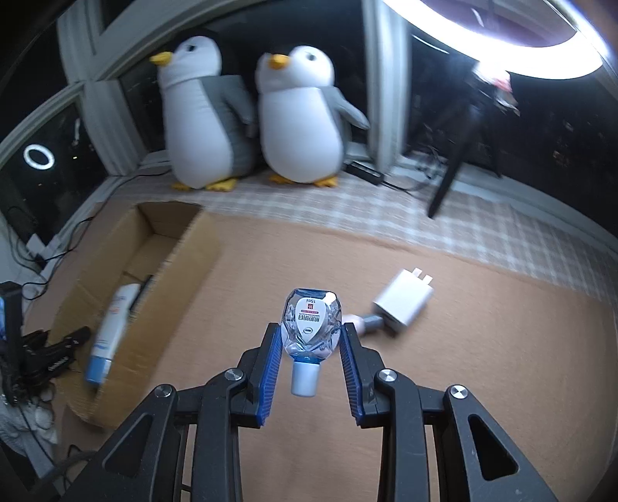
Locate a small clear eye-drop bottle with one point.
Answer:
(311,328)

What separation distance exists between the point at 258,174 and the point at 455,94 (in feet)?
1.14

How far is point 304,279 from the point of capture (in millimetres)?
248

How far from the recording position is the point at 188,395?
0.07 m

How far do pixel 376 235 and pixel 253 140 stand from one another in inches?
10.04

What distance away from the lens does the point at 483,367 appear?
0.17 metres

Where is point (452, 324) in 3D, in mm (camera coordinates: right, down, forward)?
(138, 54, 198)

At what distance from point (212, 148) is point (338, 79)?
232 mm

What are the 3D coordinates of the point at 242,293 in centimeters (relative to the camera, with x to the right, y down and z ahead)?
(-7.2, 2.7, 24.6)

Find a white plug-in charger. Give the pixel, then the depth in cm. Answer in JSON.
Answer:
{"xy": [404, 305], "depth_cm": 19.3}

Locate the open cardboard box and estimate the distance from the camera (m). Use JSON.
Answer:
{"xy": [182, 263], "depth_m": 0.212}

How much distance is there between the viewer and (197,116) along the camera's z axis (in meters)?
0.28

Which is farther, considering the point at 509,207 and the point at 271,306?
the point at 509,207

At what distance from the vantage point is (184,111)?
0.27m

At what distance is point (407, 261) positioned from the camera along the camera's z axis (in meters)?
0.25

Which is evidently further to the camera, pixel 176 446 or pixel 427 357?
pixel 427 357

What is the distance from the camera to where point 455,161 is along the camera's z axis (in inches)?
9.07

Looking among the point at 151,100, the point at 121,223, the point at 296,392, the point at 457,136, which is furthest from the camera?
the point at 151,100

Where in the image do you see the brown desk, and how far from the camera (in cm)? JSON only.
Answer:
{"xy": [464, 367], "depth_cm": 17.1}

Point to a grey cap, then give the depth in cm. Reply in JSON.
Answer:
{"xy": [369, 321], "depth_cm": 19.5}

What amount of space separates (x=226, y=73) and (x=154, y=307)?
35.1 cm

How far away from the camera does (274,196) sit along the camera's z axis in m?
0.34
